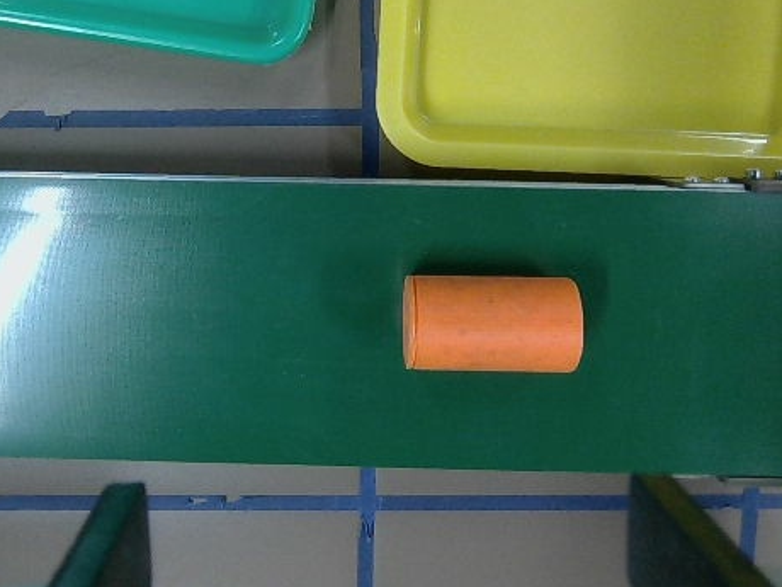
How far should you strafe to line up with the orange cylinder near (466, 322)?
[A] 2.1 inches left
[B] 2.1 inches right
B
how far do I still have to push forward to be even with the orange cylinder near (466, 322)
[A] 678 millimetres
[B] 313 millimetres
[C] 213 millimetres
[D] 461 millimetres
C
